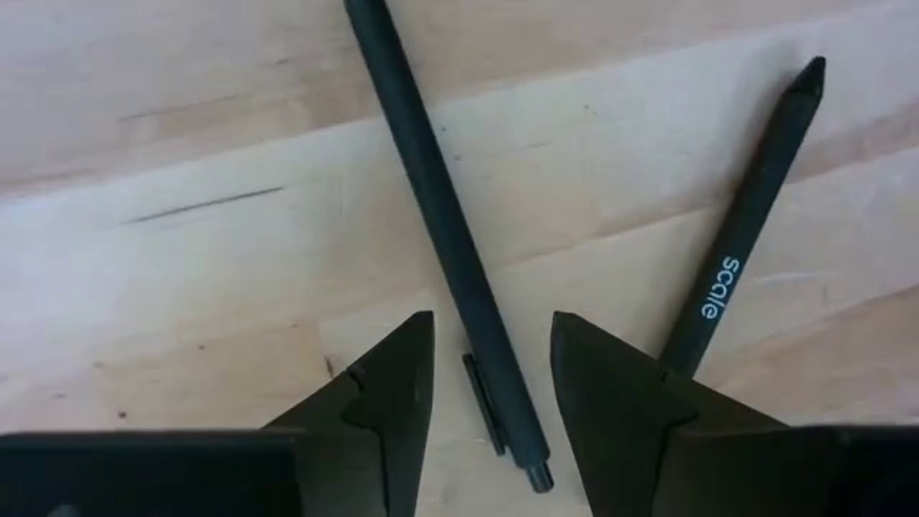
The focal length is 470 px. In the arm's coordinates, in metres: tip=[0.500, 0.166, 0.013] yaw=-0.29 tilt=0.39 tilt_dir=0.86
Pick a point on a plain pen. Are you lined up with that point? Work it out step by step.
Plain pen: at (440, 236)
Going straight down, the gripper lands at: (494, 328)
Gap right in the picture ≈ -0.014 m
Gap up in the picture ≈ 0.023 m
Picture right, in the arm's axes = (cos(yaw), sin(yaw)) = (cos(-0.29), sin(-0.29)) = (0.958, -0.286)
Picture up, in the arm's axes = (-sin(yaw), cos(yaw)) = (0.286, 0.958)
Move = gap right × picture right + gap up × picture up = -0.014 × (0.958, -0.286) + 0.023 × (0.286, 0.958) = (-0.007, 0.026) m
Goal = tip + move = (0.500, 0.166) + (-0.007, 0.026) = (0.493, 0.192) m
Distance to move = √((-0.007)² + 0.026²) = 0.027 m
Lined up (within 0.02 m)? 0.027 ≥ 0.02, so no
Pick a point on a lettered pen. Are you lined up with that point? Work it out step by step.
Lettered pen: at (740, 247)
Going straight down, the gripper lands at: (494, 328)
Gap right in the picture ≈ 0.071 m
Gap up in the picture ≈ 0.020 m
Picture right, in the arm's axes = (cos(yaw), sin(yaw)) = (cos(-0.29), sin(-0.29)) = (0.958, -0.286)
Picture up, in the arm's axes = (-sin(yaw), cos(yaw)) = (0.286, 0.958)
Move = gap right × picture right + gap up × picture up = 0.071 × (0.958, -0.286) + 0.020 × (0.286, 0.958) = (0.074, -0.001) m
Goal = tip + move = (0.500, 0.166) + (0.074, -0.001) = (0.574, 0.165) m
Distance to move = √(0.074² + (-0.001)²) = 0.074 m
Lined up (within 0.02 m)? 0.074 ≥ 0.02, so no
